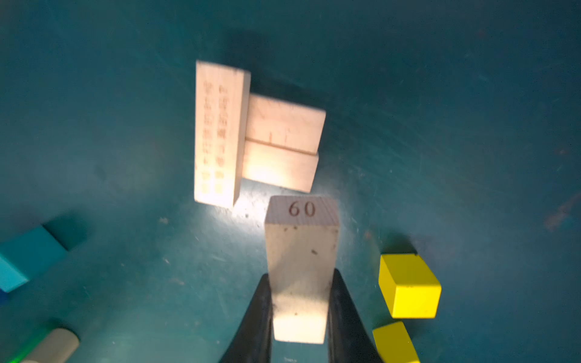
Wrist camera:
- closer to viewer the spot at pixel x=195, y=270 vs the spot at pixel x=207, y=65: The spot at pixel x=207, y=65.
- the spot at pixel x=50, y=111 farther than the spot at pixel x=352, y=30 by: 2.3 cm.
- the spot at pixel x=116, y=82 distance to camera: 13.5 cm.
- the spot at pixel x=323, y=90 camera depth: 13.0 cm.
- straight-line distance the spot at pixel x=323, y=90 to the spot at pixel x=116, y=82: 13.6 cm.
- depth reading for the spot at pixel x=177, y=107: 13.8 cm.
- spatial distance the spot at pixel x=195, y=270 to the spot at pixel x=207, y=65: 16.3 cm.
